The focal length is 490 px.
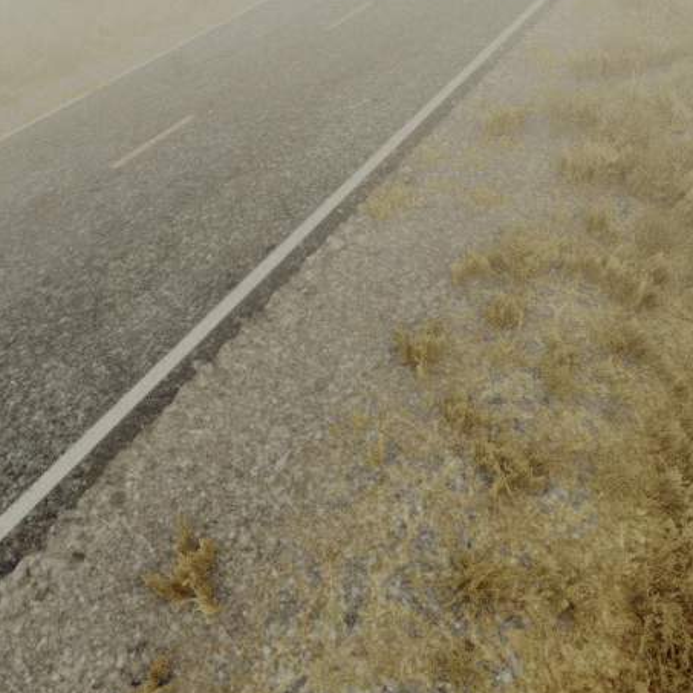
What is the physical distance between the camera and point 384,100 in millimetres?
7566

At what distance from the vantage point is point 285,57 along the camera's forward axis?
913cm

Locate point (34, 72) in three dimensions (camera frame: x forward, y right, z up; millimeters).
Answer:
(10768, -7468, 6559)

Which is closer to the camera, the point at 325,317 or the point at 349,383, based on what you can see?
the point at 349,383

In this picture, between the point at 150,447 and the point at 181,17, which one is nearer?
the point at 150,447

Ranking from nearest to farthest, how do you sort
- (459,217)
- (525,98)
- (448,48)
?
(459,217), (525,98), (448,48)

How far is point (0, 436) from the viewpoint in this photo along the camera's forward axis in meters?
4.39

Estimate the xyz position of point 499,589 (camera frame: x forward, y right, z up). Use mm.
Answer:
(3138, 904, -1424)

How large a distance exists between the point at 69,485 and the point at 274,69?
8.02 m

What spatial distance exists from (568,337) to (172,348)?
149 inches

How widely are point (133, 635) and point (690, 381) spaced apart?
15.5 ft

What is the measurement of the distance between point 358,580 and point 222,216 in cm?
445

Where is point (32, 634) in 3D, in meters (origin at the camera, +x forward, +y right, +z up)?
(3.58, -2.20, -1.98)

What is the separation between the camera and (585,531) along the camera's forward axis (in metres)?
3.64

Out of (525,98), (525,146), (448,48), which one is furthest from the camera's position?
(448,48)

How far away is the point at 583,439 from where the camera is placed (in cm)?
401

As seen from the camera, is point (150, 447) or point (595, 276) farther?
point (595, 276)

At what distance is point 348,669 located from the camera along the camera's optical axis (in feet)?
10.7

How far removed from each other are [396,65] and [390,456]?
7329mm

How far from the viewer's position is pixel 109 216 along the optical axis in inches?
249

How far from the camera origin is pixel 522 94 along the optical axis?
7518 mm

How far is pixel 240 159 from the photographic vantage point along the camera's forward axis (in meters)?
6.86

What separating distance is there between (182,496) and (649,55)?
8.82 metres
